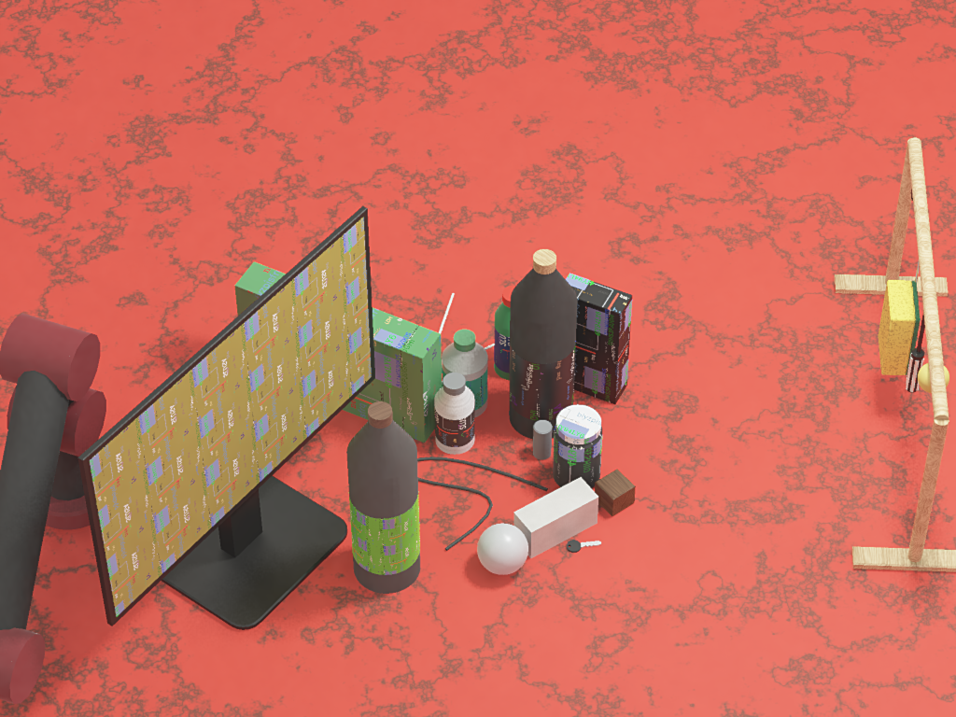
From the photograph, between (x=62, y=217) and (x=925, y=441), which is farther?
(x=62, y=217)

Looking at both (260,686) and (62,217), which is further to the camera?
(62,217)

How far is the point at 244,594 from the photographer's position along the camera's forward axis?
3.405 metres

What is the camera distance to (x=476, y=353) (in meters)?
3.552

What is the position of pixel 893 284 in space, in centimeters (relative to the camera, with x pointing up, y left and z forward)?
(9.9, -55.4, 351.1)

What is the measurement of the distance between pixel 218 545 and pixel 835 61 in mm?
1318

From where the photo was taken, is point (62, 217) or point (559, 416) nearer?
point (559, 416)

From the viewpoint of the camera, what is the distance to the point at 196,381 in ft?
10.271

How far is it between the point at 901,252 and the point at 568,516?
65.9 cm

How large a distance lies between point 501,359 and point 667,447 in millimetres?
262

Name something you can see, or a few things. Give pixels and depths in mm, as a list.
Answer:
- bottle [541, 345]: 3452 mm
- block [557, 516]: 3432 mm

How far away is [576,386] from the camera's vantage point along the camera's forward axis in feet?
11.964

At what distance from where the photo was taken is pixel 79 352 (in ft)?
10.801

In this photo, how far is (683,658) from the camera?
3348mm

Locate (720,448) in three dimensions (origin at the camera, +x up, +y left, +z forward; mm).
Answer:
(-122, -329, 3582)

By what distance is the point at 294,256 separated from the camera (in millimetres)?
3830

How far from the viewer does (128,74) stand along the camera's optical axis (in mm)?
4096

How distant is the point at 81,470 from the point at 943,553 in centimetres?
115.1
